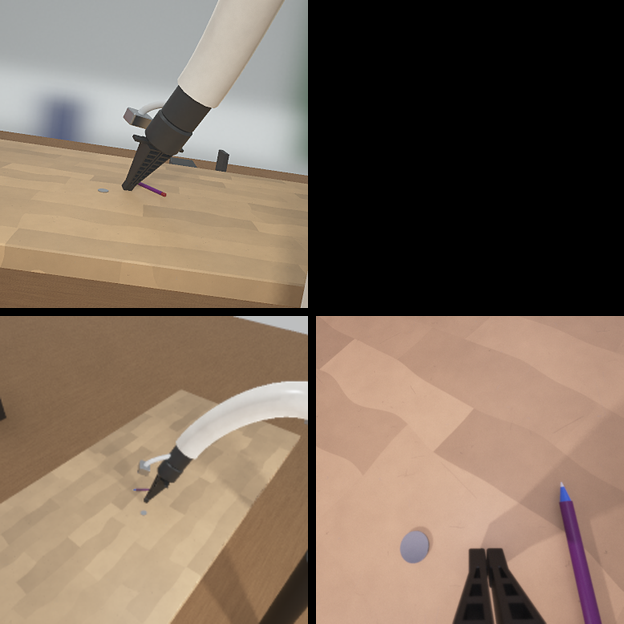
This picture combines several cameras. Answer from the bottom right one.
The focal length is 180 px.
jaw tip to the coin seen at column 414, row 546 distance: 4.7 cm
